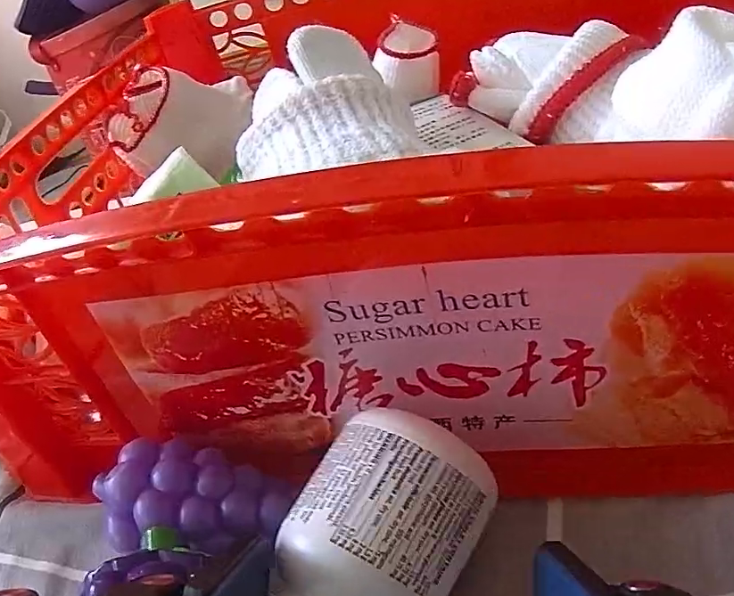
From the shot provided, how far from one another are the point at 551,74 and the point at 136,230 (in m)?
0.140

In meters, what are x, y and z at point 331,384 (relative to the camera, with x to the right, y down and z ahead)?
(-0.009, 0.023, 0.175)

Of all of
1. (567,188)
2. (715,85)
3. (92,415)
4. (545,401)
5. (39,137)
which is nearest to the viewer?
(567,188)

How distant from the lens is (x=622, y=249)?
5.18 inches

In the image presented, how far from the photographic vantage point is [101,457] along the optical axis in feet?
0.714

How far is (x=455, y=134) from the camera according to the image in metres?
0.218

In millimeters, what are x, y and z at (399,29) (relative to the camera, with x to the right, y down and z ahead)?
(12, -117, 273)

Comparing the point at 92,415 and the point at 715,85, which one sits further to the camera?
the point at 92,415

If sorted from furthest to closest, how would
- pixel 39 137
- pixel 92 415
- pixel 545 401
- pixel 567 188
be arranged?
pixel 39 137 → pixel 92 415 → pixel 545 401 → pixel 567 188

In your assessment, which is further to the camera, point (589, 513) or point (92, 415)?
point (92, 415)

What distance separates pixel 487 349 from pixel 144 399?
10.5 cm

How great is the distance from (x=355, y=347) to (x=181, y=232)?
5.1cm

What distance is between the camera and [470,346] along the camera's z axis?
15.9 cm

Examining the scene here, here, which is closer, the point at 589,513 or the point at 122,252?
the point at 122,252

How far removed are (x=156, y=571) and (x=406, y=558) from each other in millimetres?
58

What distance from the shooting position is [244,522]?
0.175 metres

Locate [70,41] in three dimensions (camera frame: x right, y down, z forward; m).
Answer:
(-0.516, -0.462, 1.025)

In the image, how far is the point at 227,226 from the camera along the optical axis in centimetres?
14.2

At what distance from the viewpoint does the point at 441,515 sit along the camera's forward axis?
0.479ft

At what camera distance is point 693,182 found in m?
0.110

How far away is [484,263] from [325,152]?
0.060 metres

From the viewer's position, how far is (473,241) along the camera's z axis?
138 millimetres

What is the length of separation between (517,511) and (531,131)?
123 mm
